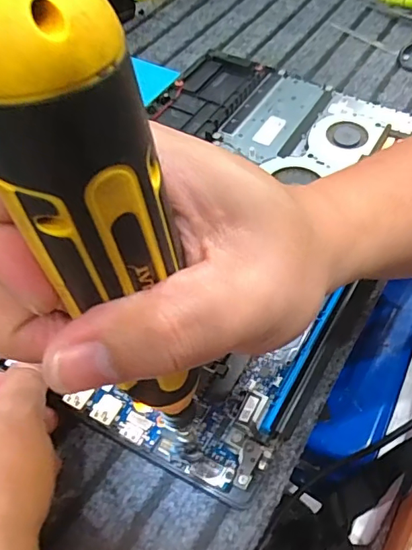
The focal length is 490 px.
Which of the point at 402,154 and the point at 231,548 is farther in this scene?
the point at 231,548

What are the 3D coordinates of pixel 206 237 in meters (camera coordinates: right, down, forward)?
(0.002, -0.011, 0.151)

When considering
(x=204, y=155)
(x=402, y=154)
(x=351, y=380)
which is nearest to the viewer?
(x=204, y=155)

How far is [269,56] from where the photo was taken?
0.516m

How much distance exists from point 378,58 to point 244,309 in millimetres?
459

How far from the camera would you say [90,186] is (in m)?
0.108

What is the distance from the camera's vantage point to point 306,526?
13.63 inches

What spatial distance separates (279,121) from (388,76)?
147mm

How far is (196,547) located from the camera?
0.254m

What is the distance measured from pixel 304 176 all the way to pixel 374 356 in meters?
0.153

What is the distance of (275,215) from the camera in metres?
0.157

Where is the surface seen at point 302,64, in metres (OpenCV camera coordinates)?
(0.103, -0.216, 0.501)

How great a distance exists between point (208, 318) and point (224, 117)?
13.58 inches

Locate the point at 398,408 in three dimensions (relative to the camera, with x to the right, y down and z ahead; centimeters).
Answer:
(14.7, 10.1, 34.5)

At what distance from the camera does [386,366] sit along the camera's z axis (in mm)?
358

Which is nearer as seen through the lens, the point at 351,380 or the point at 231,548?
the point at 231,548

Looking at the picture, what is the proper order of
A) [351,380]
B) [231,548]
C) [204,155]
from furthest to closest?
[351,380], [231,548], [204,155]

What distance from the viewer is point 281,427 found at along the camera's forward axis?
0.875 ft

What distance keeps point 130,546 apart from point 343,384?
0.182 metres

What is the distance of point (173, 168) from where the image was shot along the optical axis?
147mm

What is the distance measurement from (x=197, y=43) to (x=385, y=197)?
1.331 feet

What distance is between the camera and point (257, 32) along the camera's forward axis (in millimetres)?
551
